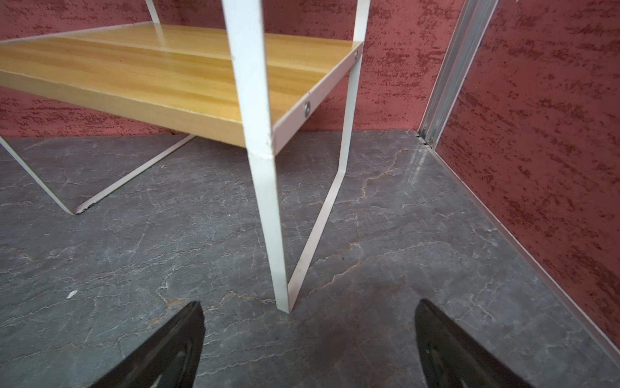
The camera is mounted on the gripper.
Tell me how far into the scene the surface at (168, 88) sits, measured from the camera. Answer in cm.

11.5 centimetres

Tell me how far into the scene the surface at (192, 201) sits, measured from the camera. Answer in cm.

28.5 centimetres

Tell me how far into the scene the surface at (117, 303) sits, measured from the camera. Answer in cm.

19.3 centimetres

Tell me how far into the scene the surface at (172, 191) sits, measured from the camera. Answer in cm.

29.8 centimetres

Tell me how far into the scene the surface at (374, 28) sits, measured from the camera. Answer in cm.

36.5 centimetres

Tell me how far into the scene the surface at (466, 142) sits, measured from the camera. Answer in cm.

39.7 centimetres

